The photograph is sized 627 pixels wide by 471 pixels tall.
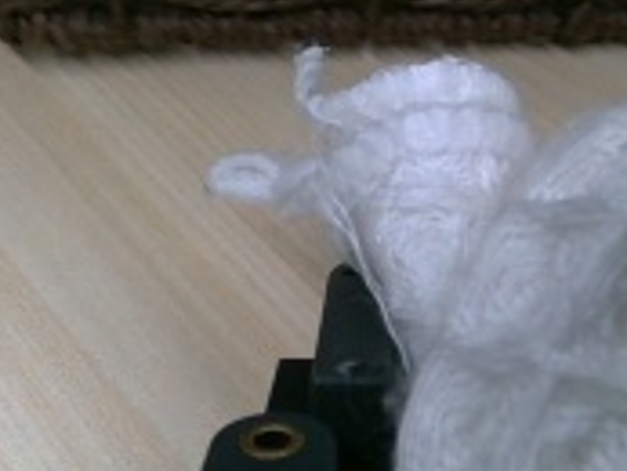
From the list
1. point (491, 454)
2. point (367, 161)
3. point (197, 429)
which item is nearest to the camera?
point (491, 454)

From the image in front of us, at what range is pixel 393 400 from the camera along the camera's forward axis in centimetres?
7.9

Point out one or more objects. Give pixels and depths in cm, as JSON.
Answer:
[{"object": "crumpled white cloth", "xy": [556, 367], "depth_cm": 6.7}]

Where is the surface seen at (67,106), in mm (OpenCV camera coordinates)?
(-54, -28, 181)

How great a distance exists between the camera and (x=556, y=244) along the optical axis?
0.225 ft

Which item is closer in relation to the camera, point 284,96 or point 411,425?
point 411,425

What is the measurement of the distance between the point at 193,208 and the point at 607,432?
0.116m

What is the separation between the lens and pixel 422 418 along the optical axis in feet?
0.226

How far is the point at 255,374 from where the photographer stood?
0.147 meters

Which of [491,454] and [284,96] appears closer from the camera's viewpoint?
[491,454]

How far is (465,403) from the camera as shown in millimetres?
67

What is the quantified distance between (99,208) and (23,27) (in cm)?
4.7

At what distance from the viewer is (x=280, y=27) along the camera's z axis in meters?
0.179

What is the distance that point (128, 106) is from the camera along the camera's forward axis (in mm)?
180

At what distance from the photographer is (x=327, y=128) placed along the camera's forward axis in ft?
0.299

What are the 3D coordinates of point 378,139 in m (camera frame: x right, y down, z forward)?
(0.007, -0.010, 0.086)
